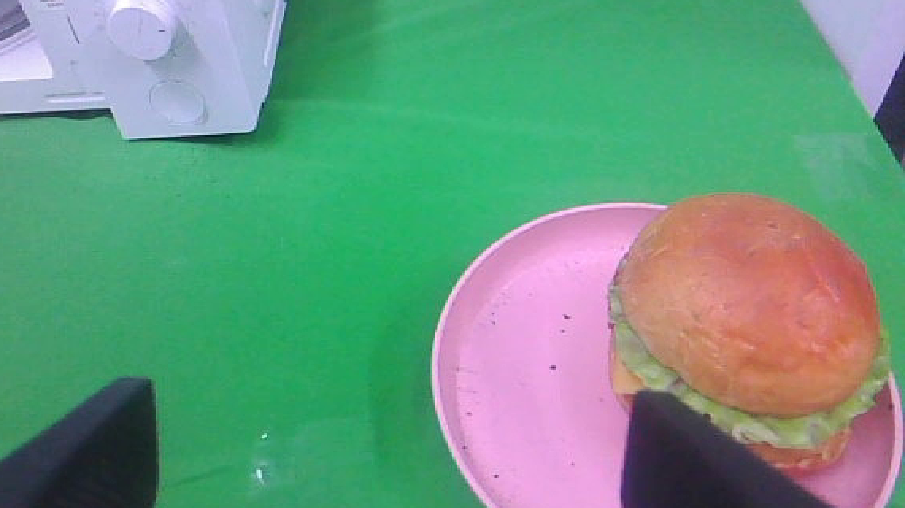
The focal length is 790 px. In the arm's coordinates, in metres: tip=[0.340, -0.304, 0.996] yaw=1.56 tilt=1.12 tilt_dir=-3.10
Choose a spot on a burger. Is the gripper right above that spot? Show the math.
Burger: pixel (747, 300)
Going straight down, the gripper lands: below the picture
Gap right in the picture ≈ 0.127 m
Gap up in the picture ≈ 0.132 m
Picture right, in the arm's axes = (cos(yaw), sin(yaw)) = (cos(1.56), sin(1.56)) = (0.011, 1.000)
Picture up, in the arm's axes = (-sin(yaw), cos(yaw)) = (-1.000, 0.011)
Move = gap right × picture right + gap up × picture up = 0.127 × (0.011, 1.000) + 0.132 × (-1.000, 0.011) = (-0.131, 0.128) m
Target = tip + move = (0.340, -0.304) + (-0.131, 0.128) = (0.209, -0.176) m
Distance to move = √((-0.131)² + 0.128²) = 0.183 m
Lined up (within 0.02 m)? 0.183 ≥ 0.02, so no
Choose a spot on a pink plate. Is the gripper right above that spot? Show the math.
Pink plate: pixel (524, 375)
Going straight down, the gripper lands: below the picture
Gap right in the picture ≈ 0.047 m
Gap up in the picture ≈ 0.162 m
Picture right, in the arm's axes = (cos(yaw), sin(yaw)) = (cos(1.56), sin(1.56)) = (0.011, 1.000)
Picture up, in the arm's axes = (-sin(yaw), cos(yaw)) = (-1.000, 0.011)
Move = gap right × picture right + gap up × picture up = 0.047 × (0.011, 1.000) + 0.162 × (-1.000, 0.011) = (-0.161, 0.049) m
Target = tip + move = (0.340, -0.304) + (-0.161, 0.049) = (0.179, -0.255) m
Distance to move = √((-0.161)² + 0.049²) = 0.168 m
Lined up (within 0.02 m)? 0.168 ≥ 0.02, so no
